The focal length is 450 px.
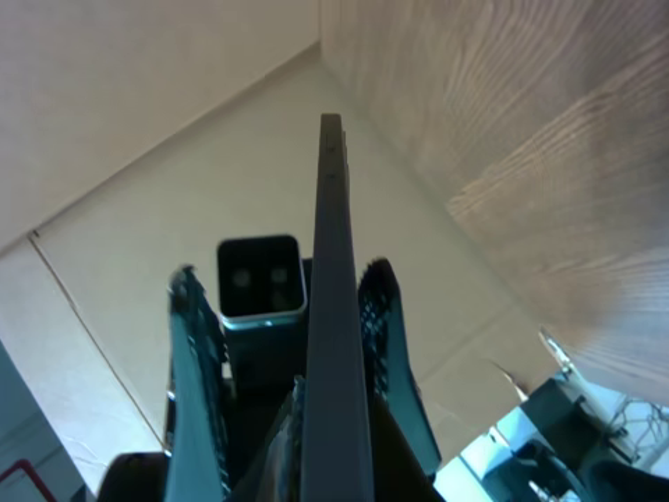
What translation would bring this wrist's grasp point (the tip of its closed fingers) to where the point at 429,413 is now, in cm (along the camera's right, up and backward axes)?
(17.9, -27.4, -76.0)

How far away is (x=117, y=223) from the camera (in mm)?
848

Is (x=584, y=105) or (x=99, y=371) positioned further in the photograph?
(x=99, y=371)

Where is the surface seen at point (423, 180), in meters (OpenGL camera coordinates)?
(0.169, 0.134, -0.852)

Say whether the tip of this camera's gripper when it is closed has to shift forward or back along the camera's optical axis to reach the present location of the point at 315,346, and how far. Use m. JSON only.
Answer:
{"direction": "back", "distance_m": 0.018}

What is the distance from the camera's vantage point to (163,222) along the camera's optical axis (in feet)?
2.79

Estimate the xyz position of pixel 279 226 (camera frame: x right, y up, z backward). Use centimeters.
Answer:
(-10.2, 4.6, -85.3)

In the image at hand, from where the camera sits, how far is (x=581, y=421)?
3251 mm

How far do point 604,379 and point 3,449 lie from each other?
3.03m

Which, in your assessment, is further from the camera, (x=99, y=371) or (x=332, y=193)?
(x=99, y=371)

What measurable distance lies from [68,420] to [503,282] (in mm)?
838

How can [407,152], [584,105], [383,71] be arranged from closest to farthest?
[584,105], [383,71], [407,152]

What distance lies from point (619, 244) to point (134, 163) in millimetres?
791

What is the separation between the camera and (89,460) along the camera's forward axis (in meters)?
0.82

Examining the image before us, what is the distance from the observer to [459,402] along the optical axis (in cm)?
85.4

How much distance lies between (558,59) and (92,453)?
935 millimetres

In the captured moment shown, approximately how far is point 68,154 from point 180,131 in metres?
0.22

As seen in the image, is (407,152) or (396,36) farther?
(407,152)

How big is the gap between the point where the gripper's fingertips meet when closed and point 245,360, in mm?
109

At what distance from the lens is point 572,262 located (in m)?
0.58

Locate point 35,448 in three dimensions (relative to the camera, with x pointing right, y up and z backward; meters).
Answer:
(-1.648, -1.089, -2.537)

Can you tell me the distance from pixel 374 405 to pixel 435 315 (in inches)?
31.27

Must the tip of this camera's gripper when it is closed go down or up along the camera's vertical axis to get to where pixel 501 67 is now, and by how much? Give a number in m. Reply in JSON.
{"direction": "up", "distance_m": 0.221}

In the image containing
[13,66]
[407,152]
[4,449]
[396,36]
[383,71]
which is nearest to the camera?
[13,66]

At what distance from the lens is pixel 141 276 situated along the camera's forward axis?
845 millimetres

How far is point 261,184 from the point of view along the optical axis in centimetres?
85.6

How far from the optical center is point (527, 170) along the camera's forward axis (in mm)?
531
